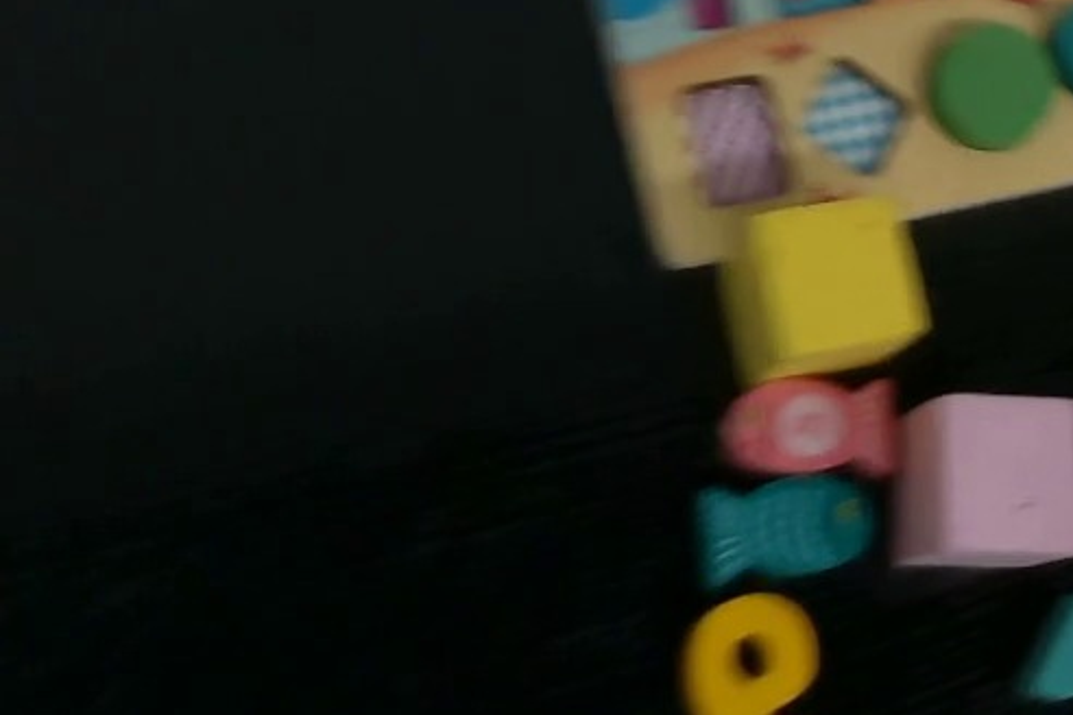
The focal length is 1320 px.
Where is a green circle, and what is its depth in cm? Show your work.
Pixel: (991, 83)
Opposite edges: (945, 46), (1037, 123)
Size in pixels = √((1037 − 945)² + (123 − 46)²) = 120 px
Actual size ≈ 3.2 cm
Depth = focal length × actual size / size in pixels = 1320 × 3.2 / 120 = 35.2 cm
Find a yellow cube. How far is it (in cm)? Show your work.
Pixel: (821, 280)
Opposite edges: (727, 304), (916, 270)
Size in pixels = √((916 − 727)² + (304 − 270)²) = 192 px
Actual size ≈ 4.9 cm
Depth = focal length × actual size / size in pixels = 1320 × 4.9 / 192 = 33.7 cm
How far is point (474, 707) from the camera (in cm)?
30.8
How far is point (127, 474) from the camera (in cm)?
30.9
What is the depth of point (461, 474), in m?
0.323
